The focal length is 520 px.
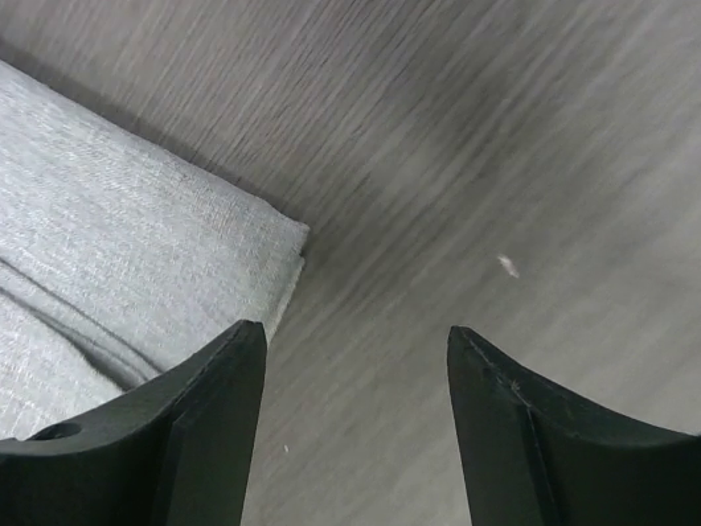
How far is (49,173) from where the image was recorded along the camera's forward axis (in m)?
0.195

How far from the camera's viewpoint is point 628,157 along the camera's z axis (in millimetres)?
159

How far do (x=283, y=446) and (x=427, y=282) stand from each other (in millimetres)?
88

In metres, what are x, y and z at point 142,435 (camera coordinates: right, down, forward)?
(-0.028, 0.024, 0.071)

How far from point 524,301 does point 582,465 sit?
0.119 metres

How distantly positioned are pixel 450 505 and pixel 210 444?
128 millimetres

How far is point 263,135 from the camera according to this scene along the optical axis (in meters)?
0.184

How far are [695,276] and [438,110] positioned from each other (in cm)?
9.8

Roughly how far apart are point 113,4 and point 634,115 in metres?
0.181

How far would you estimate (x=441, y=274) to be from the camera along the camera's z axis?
0.587ft

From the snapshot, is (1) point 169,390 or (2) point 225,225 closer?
(1) point 169,390

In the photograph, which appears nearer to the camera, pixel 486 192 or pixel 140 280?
pixel 486 192

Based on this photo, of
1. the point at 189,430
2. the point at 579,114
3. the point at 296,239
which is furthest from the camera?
the point at 296,239

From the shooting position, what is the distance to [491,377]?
0.103m

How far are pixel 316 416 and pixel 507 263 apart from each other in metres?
0.092

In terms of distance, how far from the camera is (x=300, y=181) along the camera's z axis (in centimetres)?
18.4

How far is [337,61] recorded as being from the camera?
17.4 cm

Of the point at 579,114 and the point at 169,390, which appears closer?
the point at 169,390

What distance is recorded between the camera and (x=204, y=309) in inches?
7.77

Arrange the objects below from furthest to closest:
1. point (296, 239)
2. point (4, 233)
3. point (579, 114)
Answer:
point (4, 233)
point (296, 239)
point (579, 114)

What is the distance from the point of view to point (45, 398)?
21.5cm

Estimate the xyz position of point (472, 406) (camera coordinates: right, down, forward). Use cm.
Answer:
(2.8, 3.3, 11.8)

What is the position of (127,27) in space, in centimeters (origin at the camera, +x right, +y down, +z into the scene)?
(-8.0, -8.4, 18.8)
